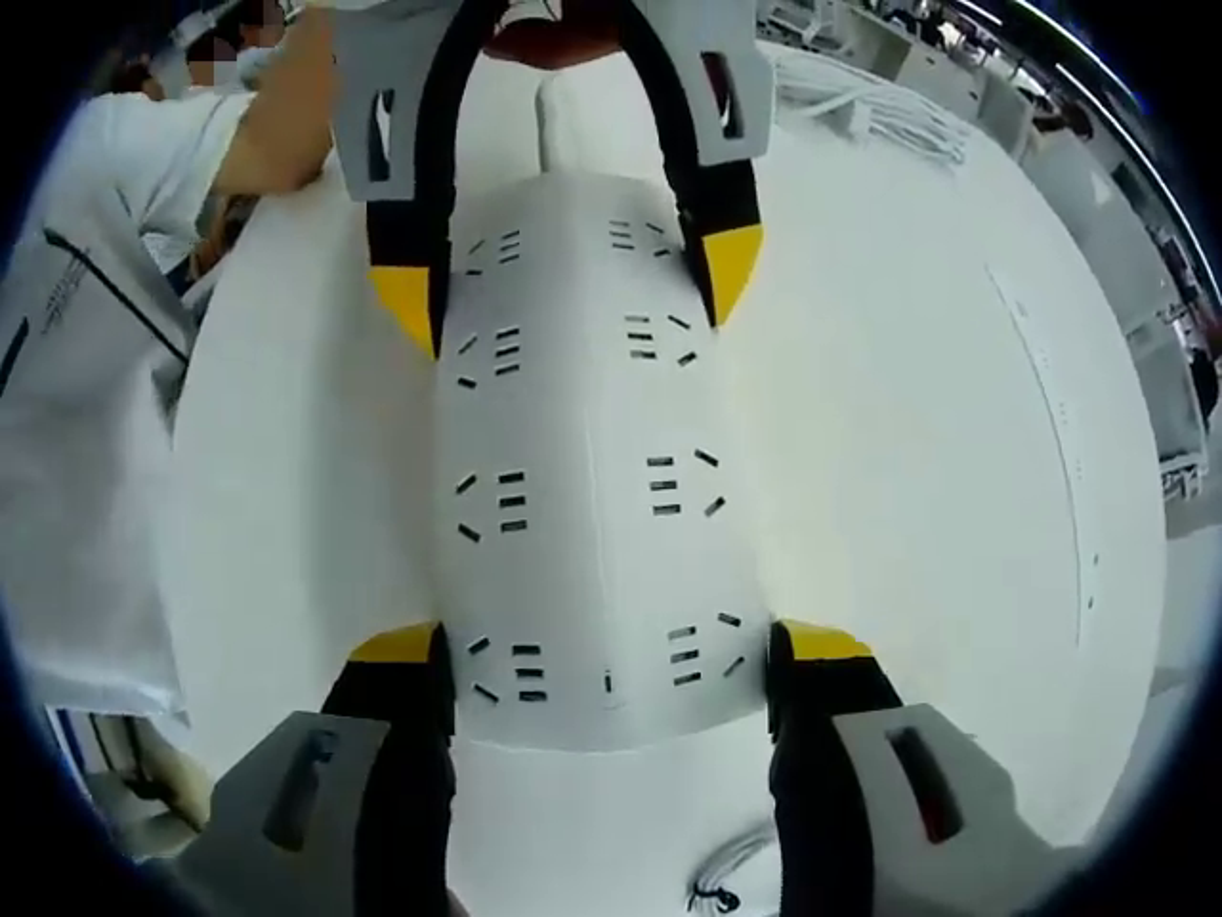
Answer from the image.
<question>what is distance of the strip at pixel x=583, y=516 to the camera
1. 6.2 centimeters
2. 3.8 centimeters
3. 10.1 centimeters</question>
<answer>3.</answer>
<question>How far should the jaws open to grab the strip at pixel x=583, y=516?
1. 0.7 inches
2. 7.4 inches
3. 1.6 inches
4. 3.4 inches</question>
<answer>4.</answer>
